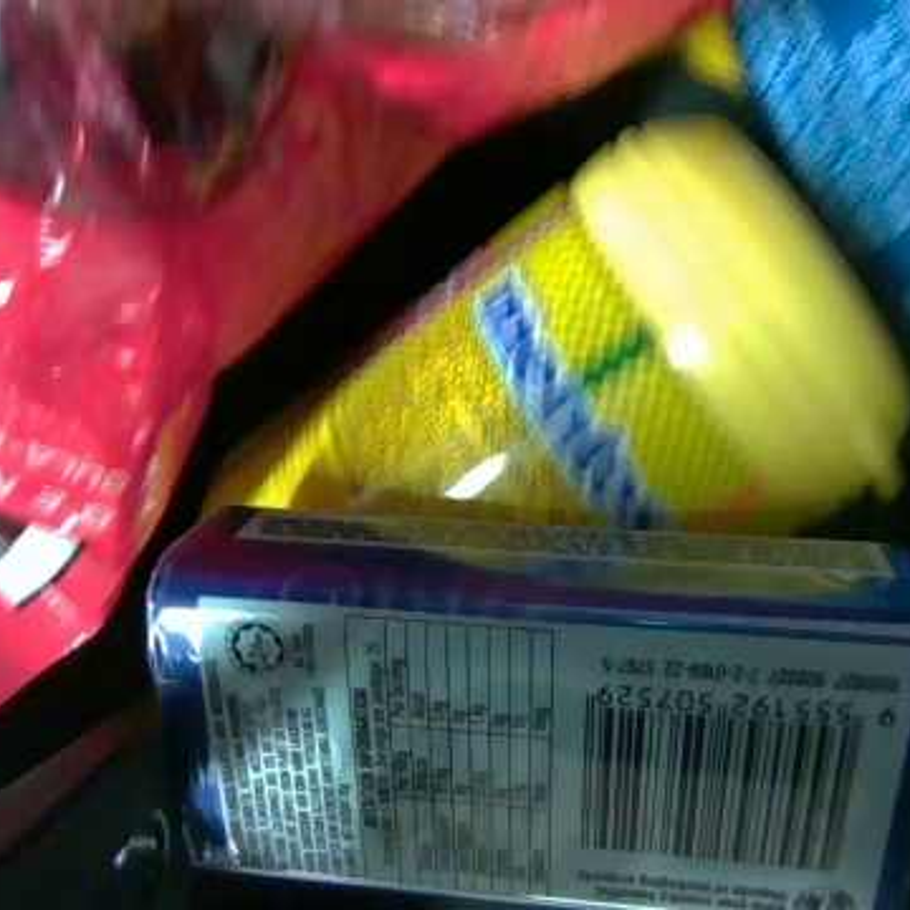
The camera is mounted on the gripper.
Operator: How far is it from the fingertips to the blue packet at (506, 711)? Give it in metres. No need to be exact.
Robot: 0.02 m
